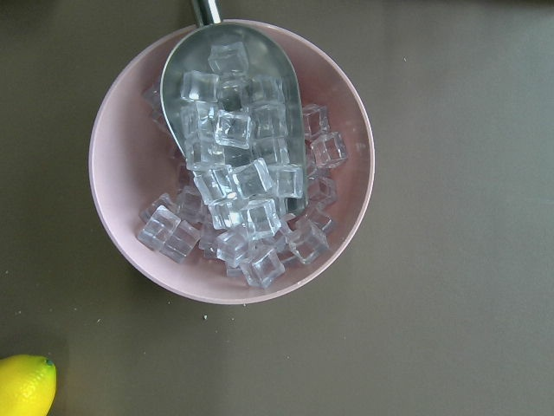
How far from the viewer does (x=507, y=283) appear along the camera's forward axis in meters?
0.369

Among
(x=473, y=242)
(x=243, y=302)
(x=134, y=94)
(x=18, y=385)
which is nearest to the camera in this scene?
(x=243, y=302)

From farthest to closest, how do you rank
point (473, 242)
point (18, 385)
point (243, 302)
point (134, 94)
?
point (473, 242) → point (18, 385) → point (134, 94) → point (243, 302)

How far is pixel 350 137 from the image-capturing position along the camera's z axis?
0.308m

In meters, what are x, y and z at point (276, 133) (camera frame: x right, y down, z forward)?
(-0.001, -0.053, 0.289)

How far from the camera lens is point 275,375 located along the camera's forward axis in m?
0.366

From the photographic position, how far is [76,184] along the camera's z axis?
14.78 inches

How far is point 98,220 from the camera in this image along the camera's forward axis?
0.374 m

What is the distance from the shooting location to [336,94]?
0.299m

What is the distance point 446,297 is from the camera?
369mm

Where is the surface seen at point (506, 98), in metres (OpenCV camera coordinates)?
(0.216, -0.102, 0.378)

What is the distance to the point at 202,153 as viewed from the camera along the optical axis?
28.8 centimetres

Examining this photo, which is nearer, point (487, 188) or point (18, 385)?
point (18, 385)

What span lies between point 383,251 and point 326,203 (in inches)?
3.28

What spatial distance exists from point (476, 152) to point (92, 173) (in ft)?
1.086

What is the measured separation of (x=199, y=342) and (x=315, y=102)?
0.237 m

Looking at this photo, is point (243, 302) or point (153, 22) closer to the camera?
point (243, 302)

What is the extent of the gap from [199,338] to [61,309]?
5.12 inches

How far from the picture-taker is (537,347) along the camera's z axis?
14.41 inches

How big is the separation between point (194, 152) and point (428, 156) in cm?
21.9

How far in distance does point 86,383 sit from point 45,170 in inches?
7.92

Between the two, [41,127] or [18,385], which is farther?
[41,127]

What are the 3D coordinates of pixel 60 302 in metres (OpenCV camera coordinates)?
(-0.201, 0.088, 0.370)
